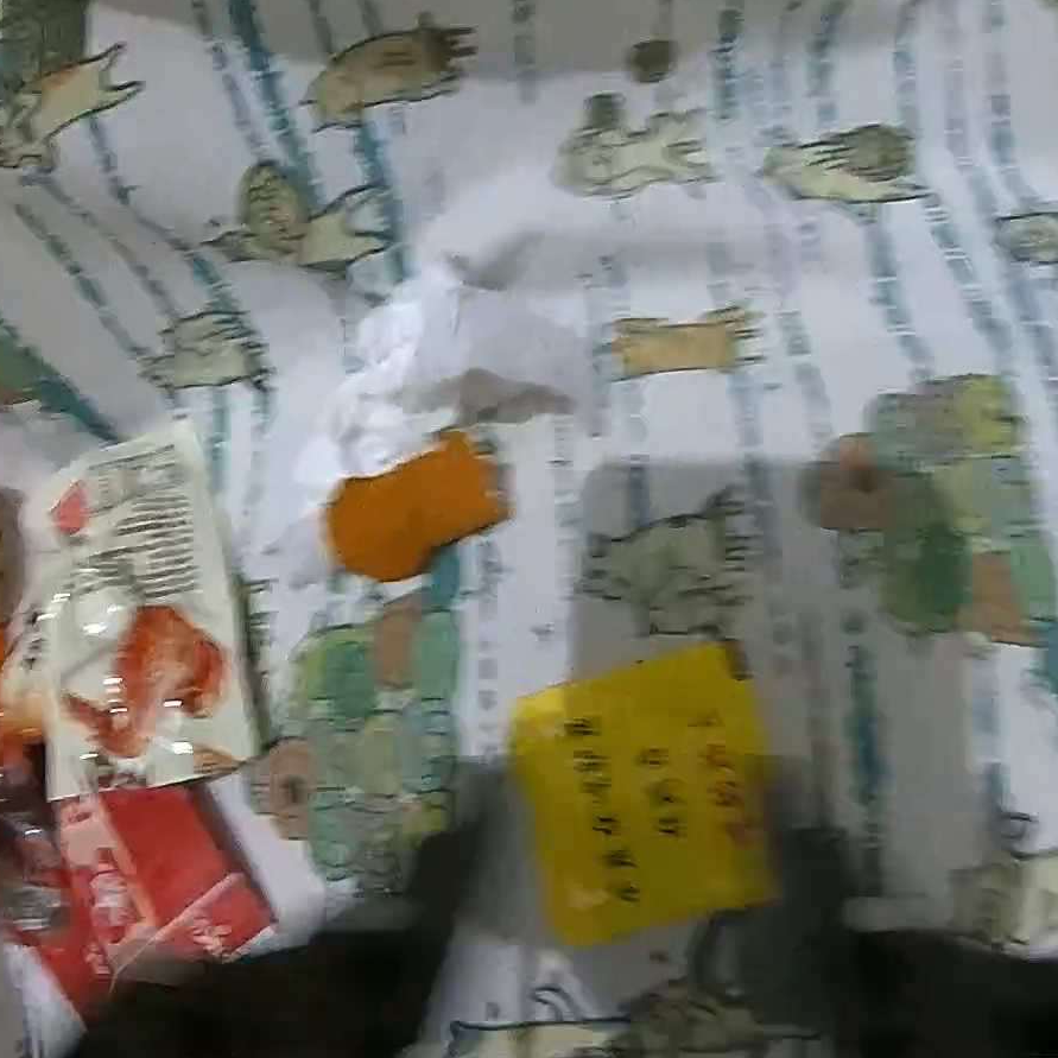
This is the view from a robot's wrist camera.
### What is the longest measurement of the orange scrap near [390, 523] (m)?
0.045 m

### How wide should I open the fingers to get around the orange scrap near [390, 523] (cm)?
2.4 cm

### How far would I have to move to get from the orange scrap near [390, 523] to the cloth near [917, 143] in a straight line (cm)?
19.5 cm

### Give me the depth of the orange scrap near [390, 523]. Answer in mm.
171 mm

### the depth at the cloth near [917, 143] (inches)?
7.4 in

